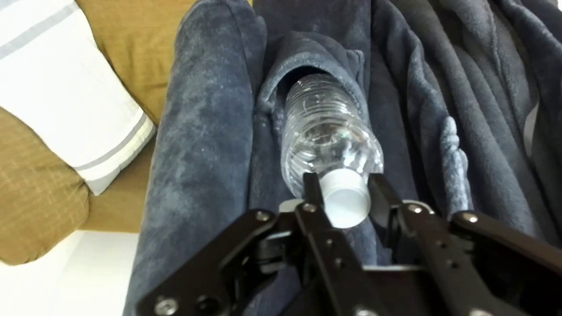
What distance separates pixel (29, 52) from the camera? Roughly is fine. 77 centimeters.
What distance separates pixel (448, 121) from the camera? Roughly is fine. 31 centimeters.
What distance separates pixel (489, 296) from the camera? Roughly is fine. 7 centimeters.
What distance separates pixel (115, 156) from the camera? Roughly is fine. 106 centimeters.
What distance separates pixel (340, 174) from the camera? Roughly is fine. 17 centimeters.
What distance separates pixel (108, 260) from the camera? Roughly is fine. 118 centimeters.
